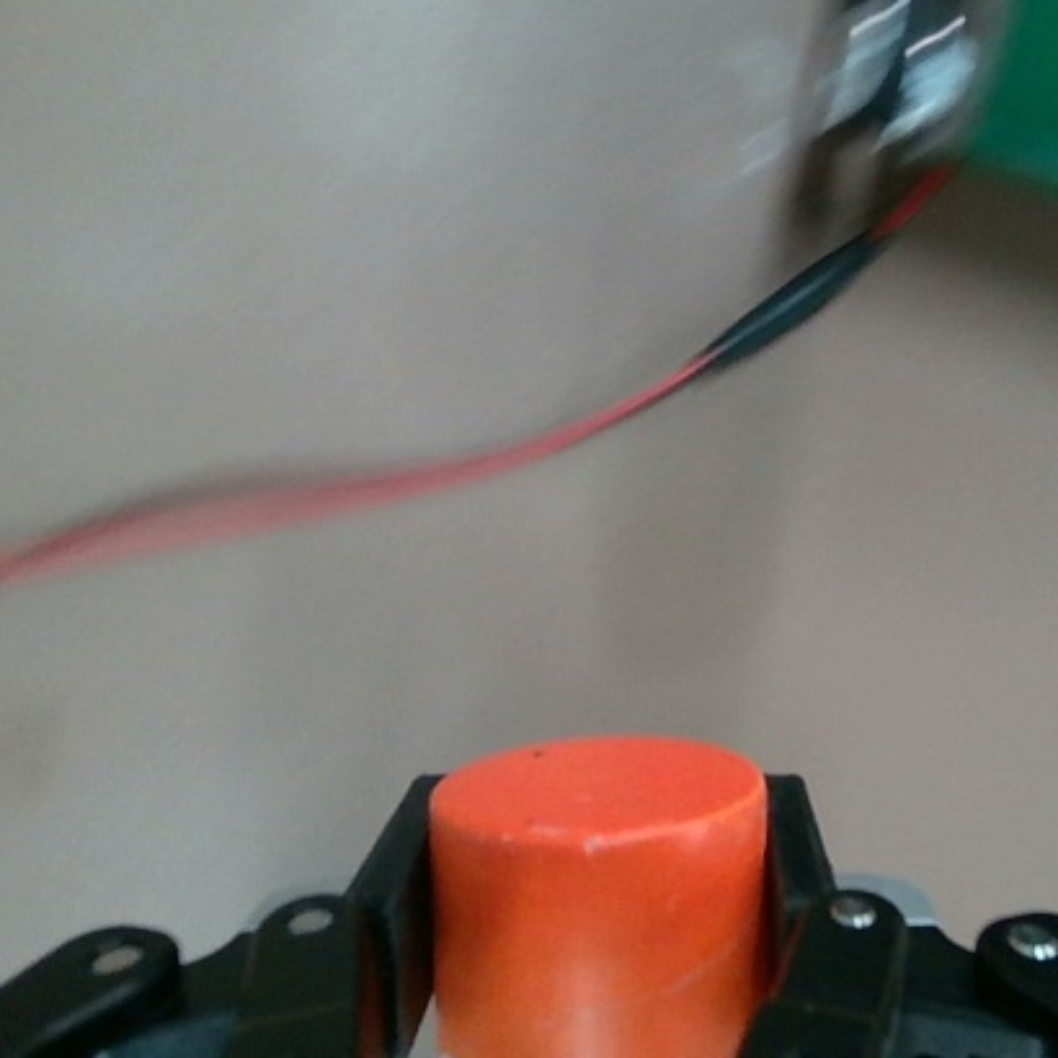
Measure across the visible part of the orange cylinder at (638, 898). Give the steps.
Real size ≈ 4.2 cm
Opposite edges: (437, 898), (762, 898)
Size in the image = 762 - 437 = 325 px
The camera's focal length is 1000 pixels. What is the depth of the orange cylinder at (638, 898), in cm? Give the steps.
Distance = focal length · real size / size in the image = 1000 · 4.2 / 325 = 12.9 cm
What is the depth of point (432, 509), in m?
0.26
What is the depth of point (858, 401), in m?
0.28
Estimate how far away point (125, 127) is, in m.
0.24
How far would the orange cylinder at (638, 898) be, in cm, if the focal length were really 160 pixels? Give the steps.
Distance = focal length · real size / size in the image = 160 · 4.2 / 325 = 2.1 cm
